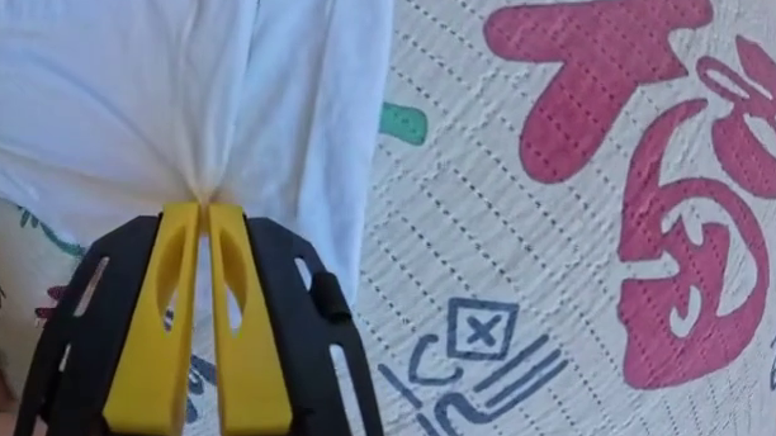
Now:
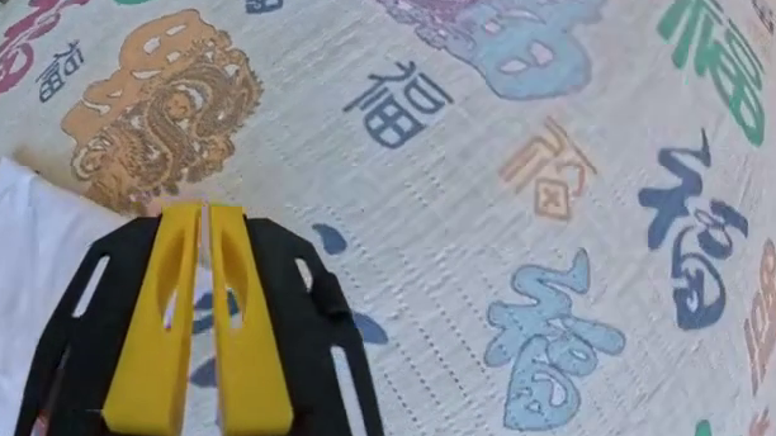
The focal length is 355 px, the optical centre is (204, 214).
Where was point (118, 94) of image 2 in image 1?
out of view
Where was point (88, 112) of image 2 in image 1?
out of view
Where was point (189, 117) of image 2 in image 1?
out of view
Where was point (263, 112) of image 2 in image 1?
out of view
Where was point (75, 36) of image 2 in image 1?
out of view
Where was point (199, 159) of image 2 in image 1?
out of view
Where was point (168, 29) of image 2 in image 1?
out of view
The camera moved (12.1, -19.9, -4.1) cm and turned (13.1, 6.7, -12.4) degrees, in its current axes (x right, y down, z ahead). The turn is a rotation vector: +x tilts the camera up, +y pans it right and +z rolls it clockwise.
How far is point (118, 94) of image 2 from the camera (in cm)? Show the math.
Same point in image 1: out of view, so can't triangulate
Depth ≈ 26.7 cm
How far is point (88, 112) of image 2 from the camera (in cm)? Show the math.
Same point in image 1: out of view, so can't triangulate
Depth ≈ 27.8 cm
